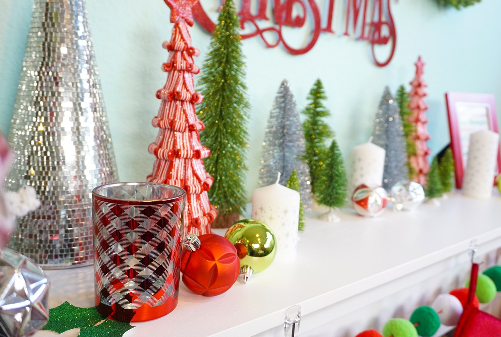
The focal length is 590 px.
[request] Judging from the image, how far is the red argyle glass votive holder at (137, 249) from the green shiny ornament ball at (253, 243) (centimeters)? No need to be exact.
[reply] approximately 15 centimeters
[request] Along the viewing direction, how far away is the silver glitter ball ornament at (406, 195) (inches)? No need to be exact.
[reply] approximately 39 inches
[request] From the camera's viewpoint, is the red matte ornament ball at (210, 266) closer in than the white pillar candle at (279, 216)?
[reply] yes
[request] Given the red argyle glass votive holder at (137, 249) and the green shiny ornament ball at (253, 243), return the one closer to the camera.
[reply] the red argyle glass votive holder
